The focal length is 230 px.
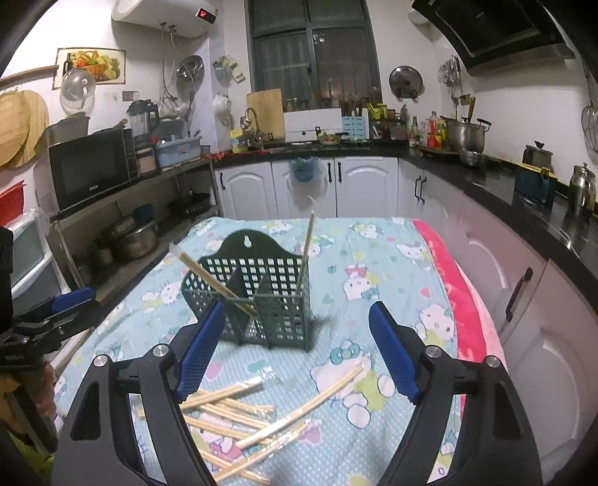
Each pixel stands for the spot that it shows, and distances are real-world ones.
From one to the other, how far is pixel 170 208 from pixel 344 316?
59.60 inches

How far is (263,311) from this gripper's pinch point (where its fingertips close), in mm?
175

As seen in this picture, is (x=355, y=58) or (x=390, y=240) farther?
(x=355, y=58)

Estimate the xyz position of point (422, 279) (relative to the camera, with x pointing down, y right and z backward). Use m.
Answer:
(0.068, 0.257, -0.418)

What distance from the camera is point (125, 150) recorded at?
2.479ft

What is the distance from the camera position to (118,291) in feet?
2.63

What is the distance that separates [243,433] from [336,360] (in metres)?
0.16

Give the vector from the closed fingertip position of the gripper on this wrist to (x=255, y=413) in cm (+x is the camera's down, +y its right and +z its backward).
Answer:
(17.0, -5.2, -9.5)

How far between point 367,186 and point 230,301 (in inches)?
51.35

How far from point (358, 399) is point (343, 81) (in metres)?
2.16

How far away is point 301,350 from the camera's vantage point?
31.5 cm

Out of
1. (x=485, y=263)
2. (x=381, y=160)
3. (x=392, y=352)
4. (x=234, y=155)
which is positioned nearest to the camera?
(x=392, y=352)

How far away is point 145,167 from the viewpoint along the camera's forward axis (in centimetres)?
92.4

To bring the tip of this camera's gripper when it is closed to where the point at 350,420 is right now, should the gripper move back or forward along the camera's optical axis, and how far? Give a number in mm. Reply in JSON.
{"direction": "forward", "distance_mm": 77}

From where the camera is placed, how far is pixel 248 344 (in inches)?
13.15

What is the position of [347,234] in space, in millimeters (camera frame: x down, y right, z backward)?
(-31, 138, -626)

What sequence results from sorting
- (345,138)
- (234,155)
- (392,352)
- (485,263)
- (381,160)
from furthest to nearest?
(345,138) → (234,155) → (381,160) → (485,263) → (392,352)

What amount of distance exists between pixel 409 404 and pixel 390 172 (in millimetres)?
1363

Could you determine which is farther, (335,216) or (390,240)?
(335,216)

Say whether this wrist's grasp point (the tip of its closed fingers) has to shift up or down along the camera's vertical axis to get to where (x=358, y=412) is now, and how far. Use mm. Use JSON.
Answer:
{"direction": "down", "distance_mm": 163}

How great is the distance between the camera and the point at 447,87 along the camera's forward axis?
1189 mm

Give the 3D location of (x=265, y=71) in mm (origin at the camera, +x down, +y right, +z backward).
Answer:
(-1686, -310, -1731)

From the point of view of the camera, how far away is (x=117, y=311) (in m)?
0.40

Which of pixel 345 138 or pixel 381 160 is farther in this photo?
pixel 345 138

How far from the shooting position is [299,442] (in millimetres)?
188

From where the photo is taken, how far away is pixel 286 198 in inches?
60.55

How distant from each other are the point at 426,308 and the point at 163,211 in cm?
169.3
